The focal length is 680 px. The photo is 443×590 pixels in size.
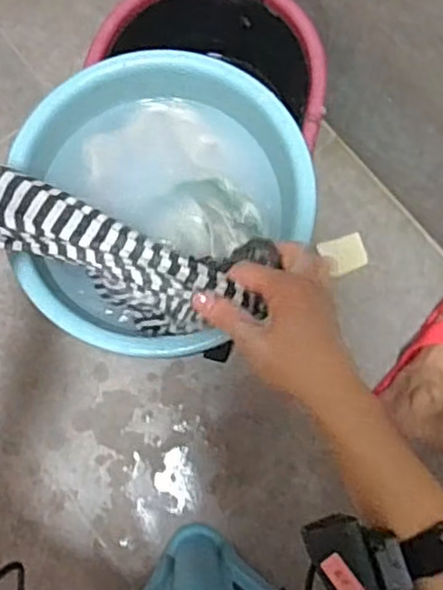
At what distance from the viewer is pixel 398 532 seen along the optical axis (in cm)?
41.6

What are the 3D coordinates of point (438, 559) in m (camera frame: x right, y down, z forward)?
(0.120, 0.146, 0.406)

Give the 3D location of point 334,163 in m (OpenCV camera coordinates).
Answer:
(0.163, -0.193, 0.983)

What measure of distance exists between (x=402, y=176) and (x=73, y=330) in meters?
0.520

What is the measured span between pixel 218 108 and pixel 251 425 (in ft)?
1.482

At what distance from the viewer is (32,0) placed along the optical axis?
1.010m

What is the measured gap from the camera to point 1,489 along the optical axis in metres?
0.891

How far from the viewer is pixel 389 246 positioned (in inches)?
37.93

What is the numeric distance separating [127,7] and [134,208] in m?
0.265

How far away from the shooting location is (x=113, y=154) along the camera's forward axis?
67.8cm

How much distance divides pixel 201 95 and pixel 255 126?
61 mm

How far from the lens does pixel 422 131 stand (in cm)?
79.8

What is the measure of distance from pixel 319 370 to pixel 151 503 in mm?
514

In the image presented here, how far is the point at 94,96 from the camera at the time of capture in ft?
2.053

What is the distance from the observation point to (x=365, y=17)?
73.5 centimetres

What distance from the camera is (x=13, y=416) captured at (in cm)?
91.0

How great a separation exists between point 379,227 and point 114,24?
45.4 cm

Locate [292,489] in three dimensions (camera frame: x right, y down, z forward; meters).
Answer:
(0.090, 0.250, 0.922)
